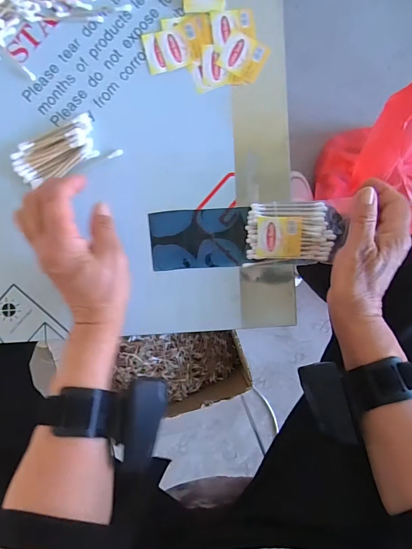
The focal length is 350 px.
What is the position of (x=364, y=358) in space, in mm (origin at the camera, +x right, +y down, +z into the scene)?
(137, 72, 306)

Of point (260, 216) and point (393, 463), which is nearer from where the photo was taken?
point (393, 463)

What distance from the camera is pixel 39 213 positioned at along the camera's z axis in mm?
278

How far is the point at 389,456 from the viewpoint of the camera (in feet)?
0.938

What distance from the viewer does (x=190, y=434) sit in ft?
2.618

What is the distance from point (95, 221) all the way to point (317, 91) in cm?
75.4

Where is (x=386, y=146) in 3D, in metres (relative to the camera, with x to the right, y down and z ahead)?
(0.309, -0.220, 0.619)

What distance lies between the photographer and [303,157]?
33.46 inches

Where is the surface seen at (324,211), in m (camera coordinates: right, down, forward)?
(0.117, -0.062, 0.355)

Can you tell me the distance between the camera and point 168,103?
1.182 feet

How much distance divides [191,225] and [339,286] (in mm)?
153

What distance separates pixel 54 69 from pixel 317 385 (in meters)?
0.396

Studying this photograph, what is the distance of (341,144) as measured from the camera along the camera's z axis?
2.484 feet

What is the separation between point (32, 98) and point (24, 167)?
0.072 metres

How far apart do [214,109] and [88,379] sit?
285 millimetres

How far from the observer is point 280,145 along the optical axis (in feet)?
1.191

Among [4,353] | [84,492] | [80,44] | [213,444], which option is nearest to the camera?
[84,492]

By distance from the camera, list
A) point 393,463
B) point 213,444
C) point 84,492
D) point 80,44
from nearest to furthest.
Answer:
1. point 84,492
2. point 393,463
3. point 80,44
4. point 213,444

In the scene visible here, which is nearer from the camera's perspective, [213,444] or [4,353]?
[4,353]

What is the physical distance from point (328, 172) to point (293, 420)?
0.556 metres

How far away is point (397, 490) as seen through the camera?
11.07 inches

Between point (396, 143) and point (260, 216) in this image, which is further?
point (396, 143)

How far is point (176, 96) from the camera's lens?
0.360 m
